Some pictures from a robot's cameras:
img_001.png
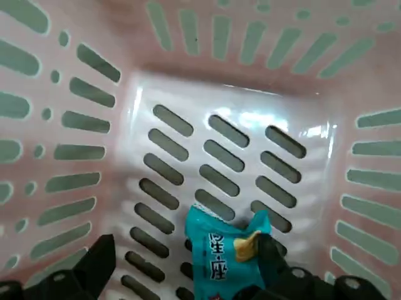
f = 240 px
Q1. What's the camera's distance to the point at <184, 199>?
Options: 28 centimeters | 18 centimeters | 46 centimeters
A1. 18 centimeters

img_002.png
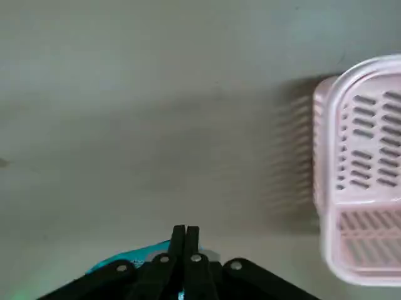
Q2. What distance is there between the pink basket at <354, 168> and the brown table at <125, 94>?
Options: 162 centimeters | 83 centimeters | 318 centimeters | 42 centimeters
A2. 42 centimeters

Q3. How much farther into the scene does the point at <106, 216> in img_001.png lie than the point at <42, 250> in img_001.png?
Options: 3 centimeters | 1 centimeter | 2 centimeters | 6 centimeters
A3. 6 centimeters

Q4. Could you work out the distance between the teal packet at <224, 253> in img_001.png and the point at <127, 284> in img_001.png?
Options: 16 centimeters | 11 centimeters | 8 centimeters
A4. 8 centimeters

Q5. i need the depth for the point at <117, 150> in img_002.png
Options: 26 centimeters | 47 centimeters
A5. 47 centimeters

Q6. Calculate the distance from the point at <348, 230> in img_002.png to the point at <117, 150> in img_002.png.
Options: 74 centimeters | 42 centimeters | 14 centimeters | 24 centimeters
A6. 42 centimeters

